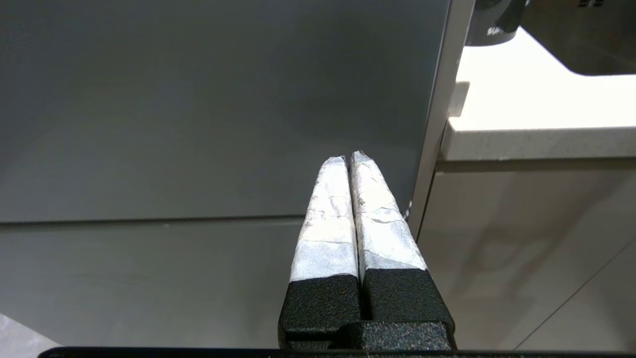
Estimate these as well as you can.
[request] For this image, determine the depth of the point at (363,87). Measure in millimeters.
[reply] Roughly 206 mm from the viewpoint.
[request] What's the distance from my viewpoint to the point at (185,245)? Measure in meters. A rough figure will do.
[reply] I'd say 0.33 m.
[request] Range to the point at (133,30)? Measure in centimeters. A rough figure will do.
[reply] It's 18 cm away.
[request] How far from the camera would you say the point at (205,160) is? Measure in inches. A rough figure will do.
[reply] Roughly 10 in from the viewpoint.
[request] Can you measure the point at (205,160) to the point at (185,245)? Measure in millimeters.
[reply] I get 127 mm.
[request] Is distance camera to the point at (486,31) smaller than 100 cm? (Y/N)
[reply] Y
